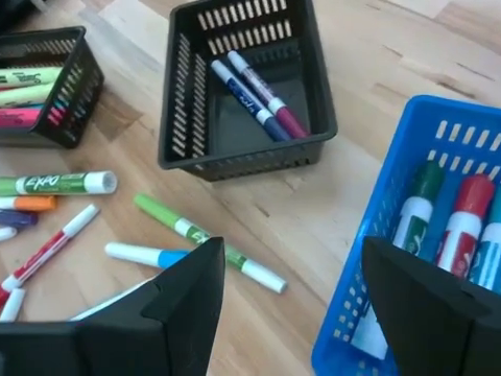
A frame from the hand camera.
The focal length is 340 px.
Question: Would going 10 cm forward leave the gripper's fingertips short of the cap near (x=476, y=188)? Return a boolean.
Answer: false

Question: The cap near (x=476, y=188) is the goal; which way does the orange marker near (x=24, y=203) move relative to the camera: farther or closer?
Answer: closer

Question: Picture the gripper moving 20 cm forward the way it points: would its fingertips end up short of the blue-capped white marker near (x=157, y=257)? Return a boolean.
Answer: false

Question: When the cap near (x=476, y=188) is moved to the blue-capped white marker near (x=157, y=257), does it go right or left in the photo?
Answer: left

